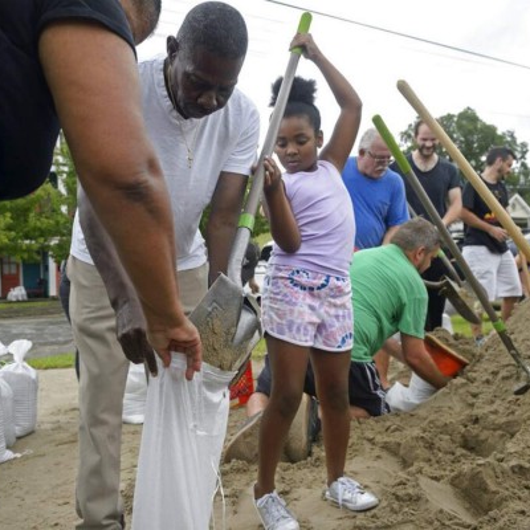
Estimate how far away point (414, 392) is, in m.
4.445
